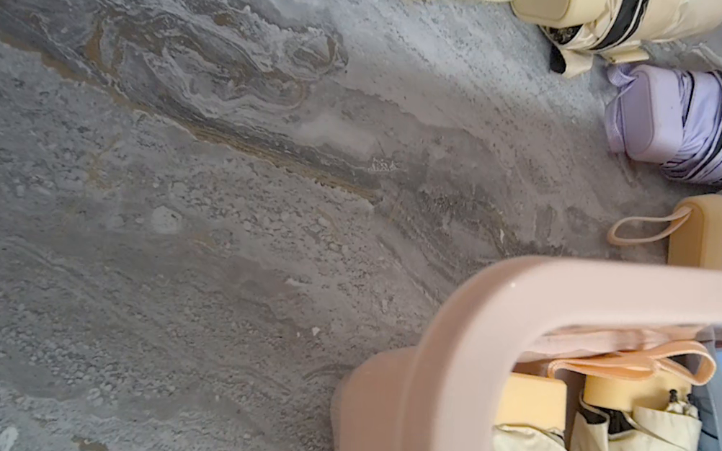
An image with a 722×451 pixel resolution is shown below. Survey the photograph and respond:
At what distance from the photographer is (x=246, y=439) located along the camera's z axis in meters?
0.194

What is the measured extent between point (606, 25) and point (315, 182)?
16.9cm

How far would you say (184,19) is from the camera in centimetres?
22.1

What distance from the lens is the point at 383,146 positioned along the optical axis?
239mm

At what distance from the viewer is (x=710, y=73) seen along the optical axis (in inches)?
11.32

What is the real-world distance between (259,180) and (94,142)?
0.187 feet

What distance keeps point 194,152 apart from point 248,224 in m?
0.032

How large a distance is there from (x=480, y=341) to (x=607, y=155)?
0.256m

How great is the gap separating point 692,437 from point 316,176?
0.199 m

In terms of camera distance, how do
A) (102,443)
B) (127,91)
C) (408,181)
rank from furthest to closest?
(408,181) > (127,91) > (102,443)

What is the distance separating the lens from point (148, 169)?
205 mm

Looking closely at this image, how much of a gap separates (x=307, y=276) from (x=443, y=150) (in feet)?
0.302

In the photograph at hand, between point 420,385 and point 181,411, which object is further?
point 181,411

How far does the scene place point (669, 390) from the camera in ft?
0.624

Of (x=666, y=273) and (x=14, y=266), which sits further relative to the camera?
(x=14, y=266)

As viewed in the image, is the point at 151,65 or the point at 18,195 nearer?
the point at 18,195

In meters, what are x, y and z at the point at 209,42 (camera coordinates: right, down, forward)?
(-0.058, -0.067, 0.223)

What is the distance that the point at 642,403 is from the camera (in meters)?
0.190

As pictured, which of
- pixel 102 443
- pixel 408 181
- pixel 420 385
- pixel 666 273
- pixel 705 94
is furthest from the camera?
pixel 705 94

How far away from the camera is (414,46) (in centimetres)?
25.5

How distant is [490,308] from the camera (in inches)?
3.02

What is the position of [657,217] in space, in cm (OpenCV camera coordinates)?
(19.2, -0.6, 29.1)

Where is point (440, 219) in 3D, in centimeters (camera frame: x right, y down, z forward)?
(4.0, -0.2, 24.1)
